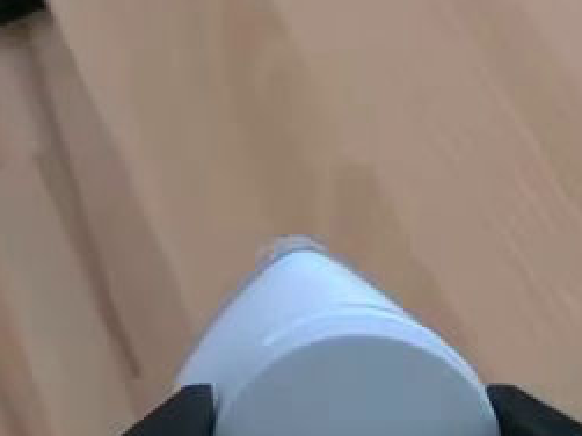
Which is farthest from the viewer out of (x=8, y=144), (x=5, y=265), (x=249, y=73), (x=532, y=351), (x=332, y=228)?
(x=8, y=144)

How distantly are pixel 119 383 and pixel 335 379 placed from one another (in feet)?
1.051

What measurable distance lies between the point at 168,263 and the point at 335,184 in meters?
0.065

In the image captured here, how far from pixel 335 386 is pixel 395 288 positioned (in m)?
0.164

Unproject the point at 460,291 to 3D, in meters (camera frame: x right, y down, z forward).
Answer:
(0.057, 0.025, 0.253)

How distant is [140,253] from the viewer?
422 mm

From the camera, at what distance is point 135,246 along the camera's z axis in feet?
1.393

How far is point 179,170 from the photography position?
0.278 meters

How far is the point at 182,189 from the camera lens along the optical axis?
27.5 centimetres

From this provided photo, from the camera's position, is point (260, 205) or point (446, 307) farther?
point (260, 205)

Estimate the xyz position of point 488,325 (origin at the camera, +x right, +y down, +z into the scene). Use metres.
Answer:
(0.065, 0.036, 0.247)

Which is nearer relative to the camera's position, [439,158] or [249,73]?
[439,158]

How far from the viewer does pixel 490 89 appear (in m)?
0.288

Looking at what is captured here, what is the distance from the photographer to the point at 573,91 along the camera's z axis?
11.19 inches

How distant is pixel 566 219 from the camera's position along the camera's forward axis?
10.32 inches

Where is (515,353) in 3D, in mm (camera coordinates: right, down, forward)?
(73, 44, 242)

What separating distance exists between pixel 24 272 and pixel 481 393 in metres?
0.370

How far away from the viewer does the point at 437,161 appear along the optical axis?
27.6cm

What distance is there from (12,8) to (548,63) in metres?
0.351

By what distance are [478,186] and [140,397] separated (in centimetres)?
21.4

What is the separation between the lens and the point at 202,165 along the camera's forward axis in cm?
27.9

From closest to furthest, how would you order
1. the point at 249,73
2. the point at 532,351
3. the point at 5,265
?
the point at 532,351 → the point at 249,73 → the point at 5,265

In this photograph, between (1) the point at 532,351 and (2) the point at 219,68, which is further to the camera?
(2) the point at 219,68
